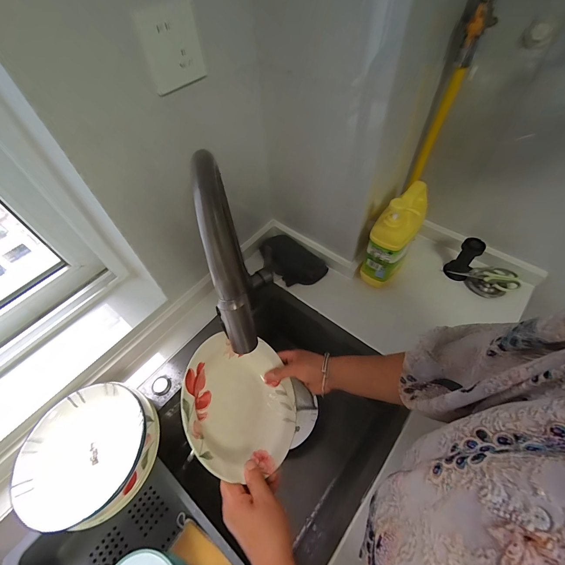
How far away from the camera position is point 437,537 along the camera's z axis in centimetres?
23.2

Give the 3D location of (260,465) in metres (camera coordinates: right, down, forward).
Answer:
(-0.032, 0.259, 0.413)

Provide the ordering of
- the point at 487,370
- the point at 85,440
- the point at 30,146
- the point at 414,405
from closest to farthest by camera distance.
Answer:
the point at 487,370
the point at 414,405
the point at 30,146
the point at 85,440

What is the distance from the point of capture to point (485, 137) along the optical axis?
58.0cm

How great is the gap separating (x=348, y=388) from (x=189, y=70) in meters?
0.542

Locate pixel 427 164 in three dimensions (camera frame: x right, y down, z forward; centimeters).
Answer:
(33.1, -26.9, 66.5)

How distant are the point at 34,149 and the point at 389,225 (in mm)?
589

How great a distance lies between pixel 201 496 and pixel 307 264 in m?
0.515

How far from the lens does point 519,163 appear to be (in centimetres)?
59.0

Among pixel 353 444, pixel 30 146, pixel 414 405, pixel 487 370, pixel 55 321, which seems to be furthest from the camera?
pixel 353 444

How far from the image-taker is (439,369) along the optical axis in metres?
0.390

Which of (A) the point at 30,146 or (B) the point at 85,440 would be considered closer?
(A) the point at 30,146

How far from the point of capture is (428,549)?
238 millimetres

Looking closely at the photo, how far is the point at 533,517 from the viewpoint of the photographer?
19.0cm

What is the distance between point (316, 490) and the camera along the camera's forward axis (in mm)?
722

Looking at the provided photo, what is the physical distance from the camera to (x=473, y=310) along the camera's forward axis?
678 millimetres

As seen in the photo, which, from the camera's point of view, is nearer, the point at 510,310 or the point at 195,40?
the point at 195,40

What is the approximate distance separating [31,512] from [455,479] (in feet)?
1.871

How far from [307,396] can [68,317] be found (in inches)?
21.51

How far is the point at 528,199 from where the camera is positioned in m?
0.620

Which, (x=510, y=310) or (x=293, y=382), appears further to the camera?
(x=510, y=310)

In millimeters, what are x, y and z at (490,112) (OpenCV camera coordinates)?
(384, -314, 539)

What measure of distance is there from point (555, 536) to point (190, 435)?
0.337 metres
